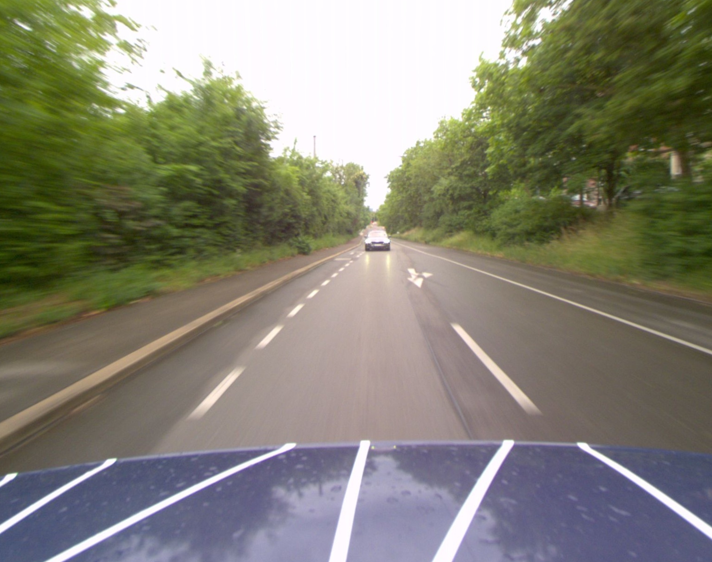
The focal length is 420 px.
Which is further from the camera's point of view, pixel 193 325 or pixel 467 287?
pixel 467 287

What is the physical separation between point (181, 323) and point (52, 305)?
1989mm

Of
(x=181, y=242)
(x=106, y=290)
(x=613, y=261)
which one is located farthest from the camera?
(x=613, y=261)

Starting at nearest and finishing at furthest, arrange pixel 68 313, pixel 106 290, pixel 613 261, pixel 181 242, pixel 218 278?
pixel 68 313, pixel 106 290, pixel 181 242, pixel 218 278, pixel 613 261

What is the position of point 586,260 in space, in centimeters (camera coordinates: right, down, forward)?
(788, -74, 1422)

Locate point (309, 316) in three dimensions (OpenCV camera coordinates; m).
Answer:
(-0.86, 0.64, 8.23)

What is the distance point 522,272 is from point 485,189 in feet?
52.8

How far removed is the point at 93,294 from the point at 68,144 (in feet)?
8.93

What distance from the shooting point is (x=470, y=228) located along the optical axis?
3567cm

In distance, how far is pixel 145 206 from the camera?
32.0 feet

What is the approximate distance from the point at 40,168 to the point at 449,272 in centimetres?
1199

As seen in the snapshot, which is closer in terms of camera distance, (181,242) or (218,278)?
(181,242)

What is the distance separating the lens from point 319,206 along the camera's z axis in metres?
28.9

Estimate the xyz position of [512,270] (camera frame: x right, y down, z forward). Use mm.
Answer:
(6106, -442, 16336)

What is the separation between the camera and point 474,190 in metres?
30.3

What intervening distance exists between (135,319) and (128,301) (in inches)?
22.5

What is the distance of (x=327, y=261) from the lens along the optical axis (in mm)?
20085

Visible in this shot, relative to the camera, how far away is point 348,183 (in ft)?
196

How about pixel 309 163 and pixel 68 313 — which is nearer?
pixel 68 313

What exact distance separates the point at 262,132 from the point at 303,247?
31.3 feet

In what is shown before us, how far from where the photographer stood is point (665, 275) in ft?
35.0

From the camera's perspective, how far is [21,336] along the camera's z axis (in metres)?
5.89

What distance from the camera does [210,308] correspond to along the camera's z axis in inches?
337
